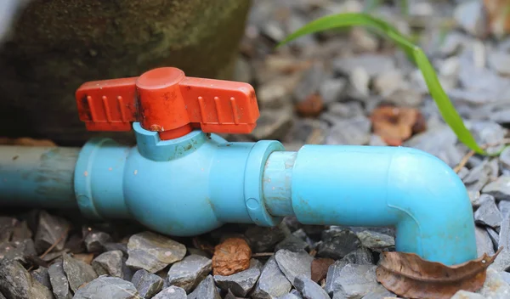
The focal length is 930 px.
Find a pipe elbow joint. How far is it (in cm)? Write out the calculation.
Location: (430, 207)
Edges: (400, 148), (458, 262)
Apparent size = √((458 - 400)² + (262 - 148)²) = 128 px
Real size ≈ 4.7 cm
Depth = focal length × real size / apparent size = 930 × 4.7 / 128 = 34.1 cm
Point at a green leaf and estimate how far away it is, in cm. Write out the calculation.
Location: (410, 53)
Edges: (325, 16), (487, 154)
Apparent size = √((487 - 325)² + (154 - 16)²) = 213 px
Real size ≈ 9.5 cm
Depth = focal length × real size / apparent size = 930 × 9.5 / 213 = 41.5 cm
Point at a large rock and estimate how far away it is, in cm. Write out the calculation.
Location: (153, 251)
Edges: (127, 251), (185, 251)
Apparent size = 185 - 127 = 58 px
Real size ≈ 2.3 cm
Depth = focal length × real size / apparent size = 930 × 2.3 / 58 = 36.9 cm
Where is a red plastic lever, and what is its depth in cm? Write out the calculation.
Location: (167, 104)
Edges: (77, 101), (257, 106)
Apparent size = √((257 - 77)² + (106 - 101)²) = 180 px
Real size ≈ 7.1 cm
Depth = focal length × real size / apparent size = 930 × 7.1 / 180 = 36.7 cm
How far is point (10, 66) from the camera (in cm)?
41.1
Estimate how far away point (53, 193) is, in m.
0.397
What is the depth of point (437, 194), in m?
0.337
